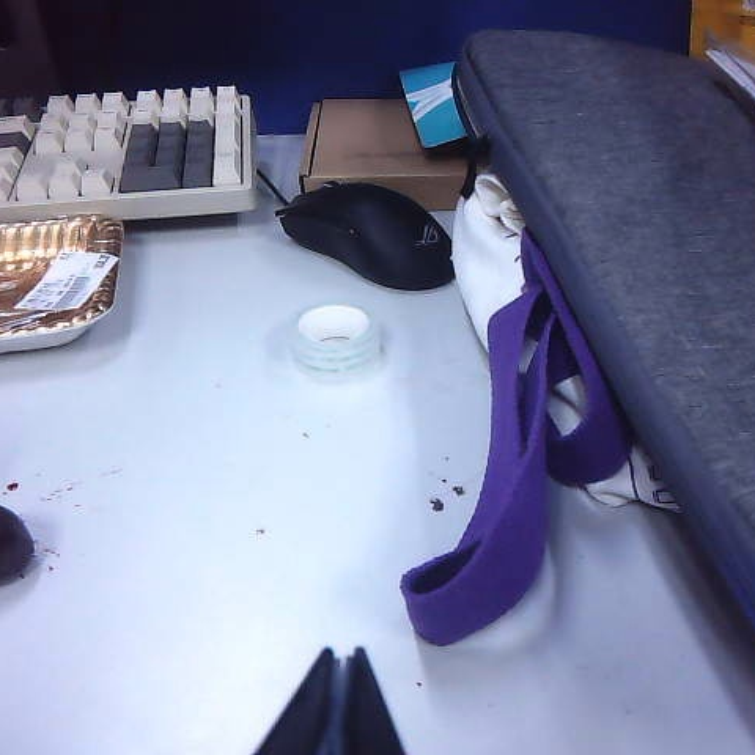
Of the mouse @ [370, 235] and the tape roll @ [334, 334], the object located farther from the end-effector's fingertips is the mouse.
Best lateral move for the gripper to line up with the grey bag @ [683, 268]: right.
Pushing the mouse @ [370, 235] to the grey bag @ [683, 268] moves it, in depth from the camera, closer
